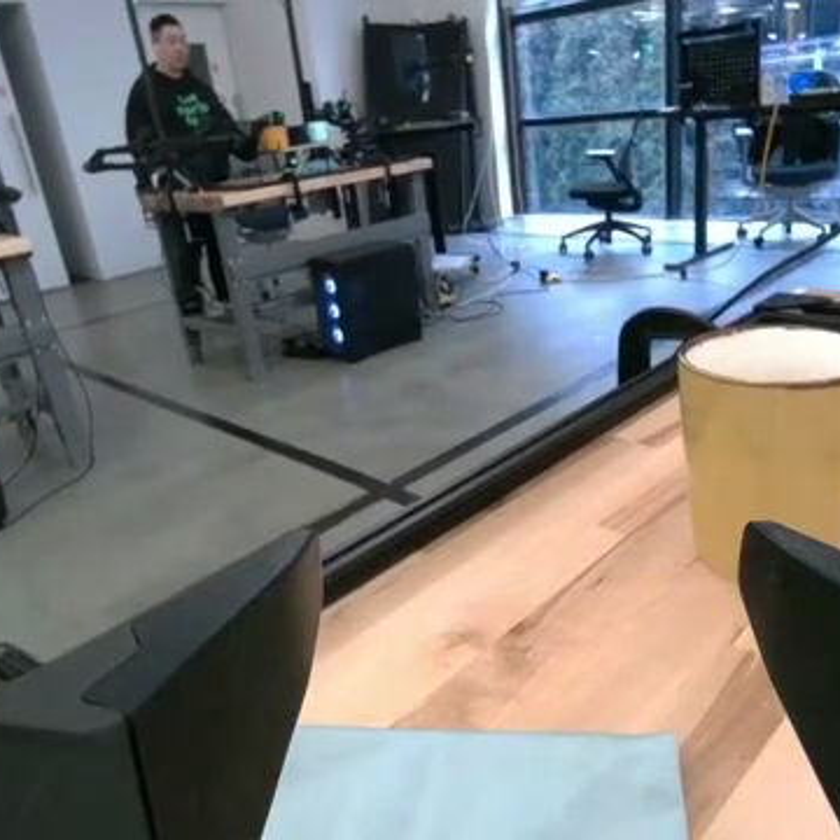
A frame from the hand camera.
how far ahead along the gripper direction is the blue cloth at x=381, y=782 Approx. 5.4 in
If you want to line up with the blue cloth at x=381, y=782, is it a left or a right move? Left
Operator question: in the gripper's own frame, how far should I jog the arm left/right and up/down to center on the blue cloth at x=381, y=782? Left by 1.6 in; down by 7.1 in
